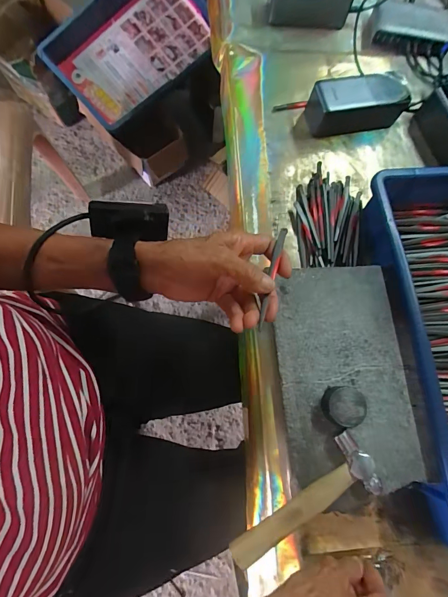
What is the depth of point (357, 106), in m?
0.443
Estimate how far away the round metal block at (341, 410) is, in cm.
33.1
